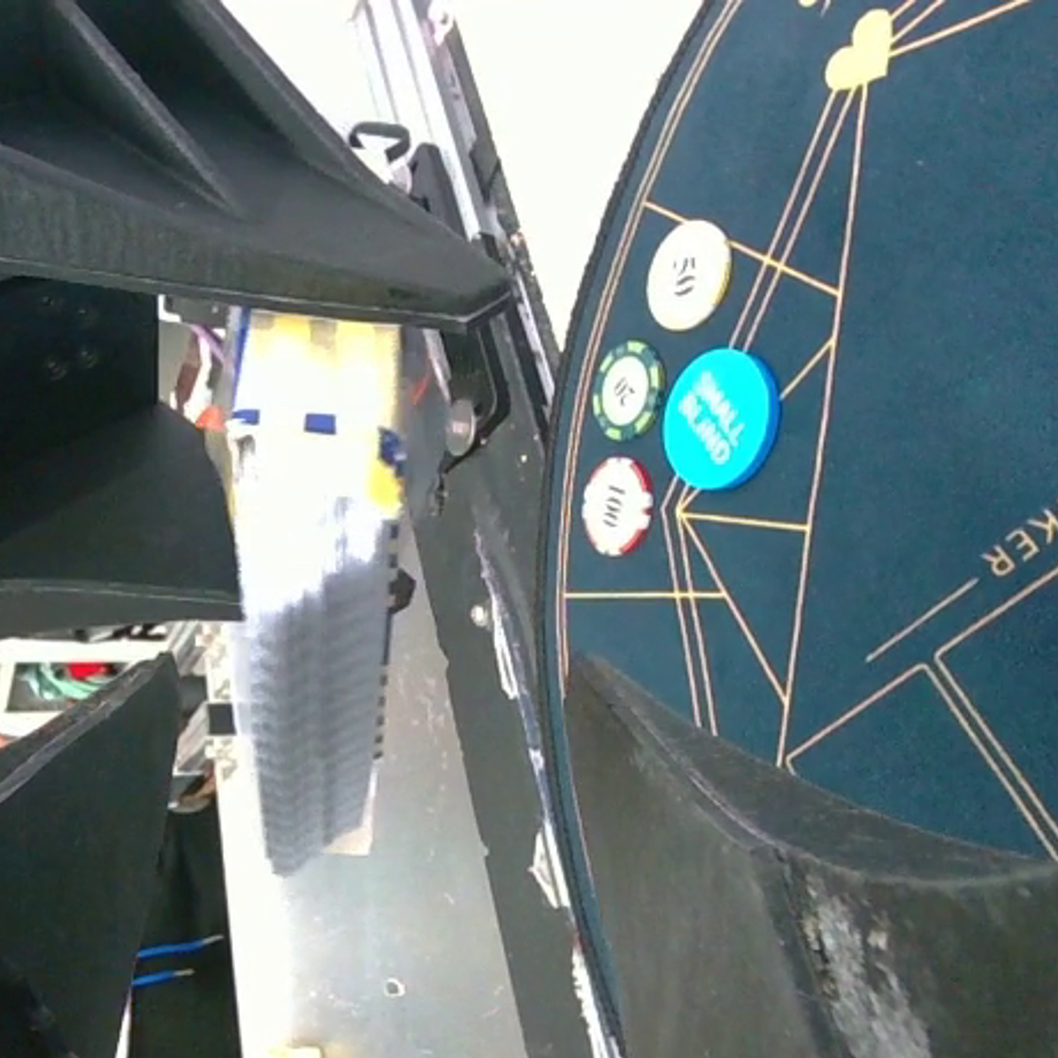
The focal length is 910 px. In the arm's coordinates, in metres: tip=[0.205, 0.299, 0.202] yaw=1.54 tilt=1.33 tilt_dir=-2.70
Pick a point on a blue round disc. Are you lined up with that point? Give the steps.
Blue round disc: pixel (723, 415)
Where the gripper would land if it went straight down: (1003, 682)
Offset right in the picture ~ -0.080 m
Offset up in the picture ~ 0.098 m
Picture right, in the arm's axes = (cos(yaw), sin(yaw)) = (cos(1.54), sin(1.54)) = (0.031, 1.000)
Picture up, in the arm's axes = (-sin(yaw), cos(yaw)) = (-1.000, 0.031)
Move = offset right * picture right + offset up * picture up = -0.080 * (0.031, 1.000) + 0.098 * (-1.000, 0.031) = (-0.100, -0.077) m
Goal = tip + move = (0.205, 0.299) + (-0.100, -0.077) = (0.105, 0.222) m
Distance to move = sqrt((-0.100)**2 + (-0.077)**2) = 0.126 m
Lined up (within 0.02 m)? 0.126 >= 0.02, so no
